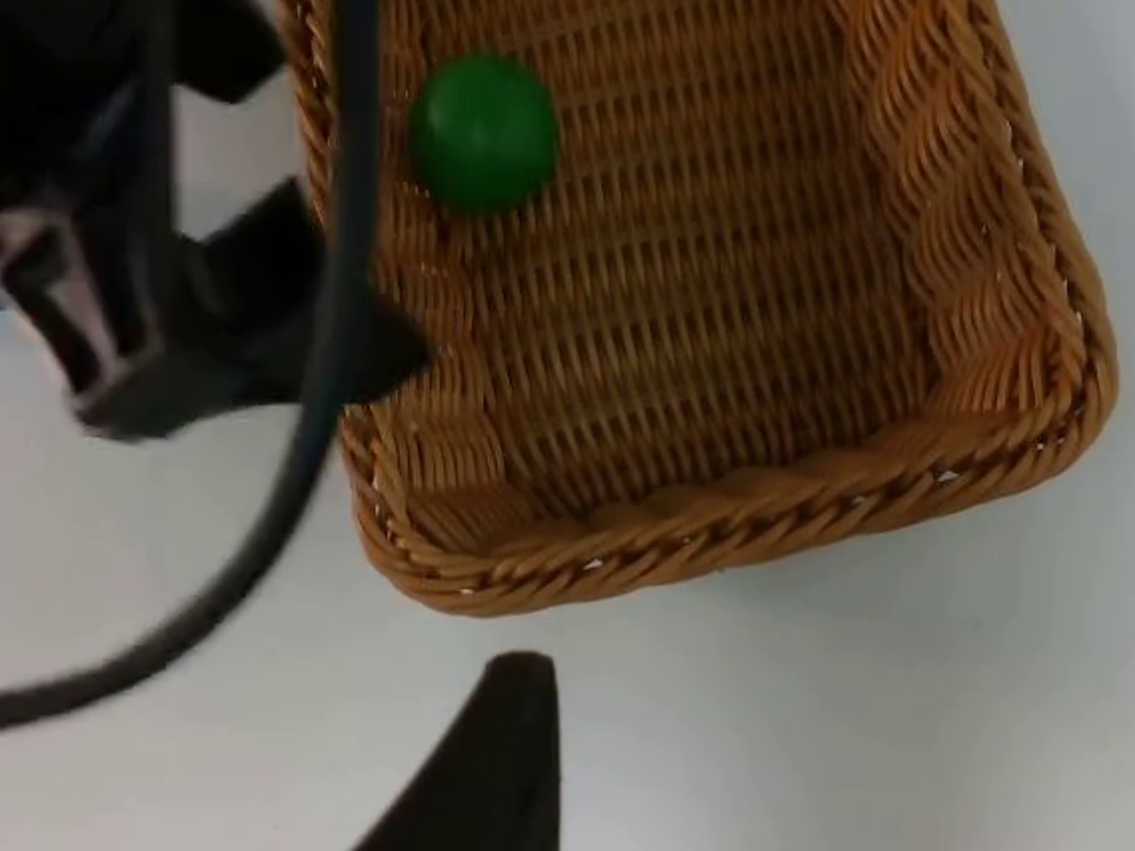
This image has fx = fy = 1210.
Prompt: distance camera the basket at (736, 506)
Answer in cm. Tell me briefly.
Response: From where the picture was taken, the basket at (736, 506) is about 29.2cm away.

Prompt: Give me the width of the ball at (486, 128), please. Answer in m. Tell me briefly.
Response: For the ball at (486, 128), the width is 0.042m.

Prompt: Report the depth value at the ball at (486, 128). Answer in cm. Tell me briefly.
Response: The estimated depth of the ball at (486, 128) from the camera is 34.1cm.

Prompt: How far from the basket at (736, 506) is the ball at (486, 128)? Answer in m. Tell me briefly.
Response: The vector from the ball at (486, 128) to the basket at (736, 506) has a length of 0.131m.

